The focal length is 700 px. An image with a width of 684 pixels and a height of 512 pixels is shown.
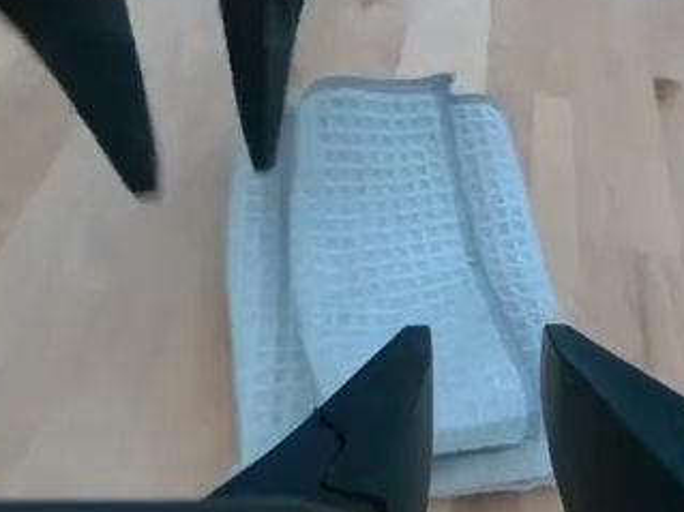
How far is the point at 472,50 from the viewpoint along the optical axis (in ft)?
1.244

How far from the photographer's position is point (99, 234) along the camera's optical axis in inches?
11.62

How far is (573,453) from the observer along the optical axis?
86 millimetres

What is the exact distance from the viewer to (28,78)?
35.2 centimetres

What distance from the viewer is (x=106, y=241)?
0.293m

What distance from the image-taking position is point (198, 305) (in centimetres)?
27.5

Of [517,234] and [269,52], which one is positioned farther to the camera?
[517,234]

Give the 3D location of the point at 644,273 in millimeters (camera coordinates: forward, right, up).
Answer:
(287, 131, -8)

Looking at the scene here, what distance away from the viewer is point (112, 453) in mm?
239

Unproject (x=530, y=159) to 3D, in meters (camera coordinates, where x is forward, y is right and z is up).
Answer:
(0.328, 0.092, 0.047)

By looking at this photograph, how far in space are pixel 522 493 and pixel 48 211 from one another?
21.8 centimetres

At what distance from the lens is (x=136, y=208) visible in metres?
0.303

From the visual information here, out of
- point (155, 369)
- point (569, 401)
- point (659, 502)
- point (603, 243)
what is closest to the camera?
point (659, 502)

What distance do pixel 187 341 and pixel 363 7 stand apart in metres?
0.232

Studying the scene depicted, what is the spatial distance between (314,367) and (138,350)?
0.229 feet

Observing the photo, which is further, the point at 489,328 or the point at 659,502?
the point at 489,328

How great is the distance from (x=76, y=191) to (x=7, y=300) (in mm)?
57

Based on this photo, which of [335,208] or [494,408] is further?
[335,208]

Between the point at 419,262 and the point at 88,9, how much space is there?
0.444 feet

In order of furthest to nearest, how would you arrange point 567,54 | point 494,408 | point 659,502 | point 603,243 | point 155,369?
point 567,54, point 603,243, point 155,369, point 494,408, point 659,502

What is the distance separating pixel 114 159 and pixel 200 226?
9.1cm

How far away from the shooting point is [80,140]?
0.328 meters

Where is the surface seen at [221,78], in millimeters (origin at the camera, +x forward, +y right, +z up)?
(358, -59, 90)
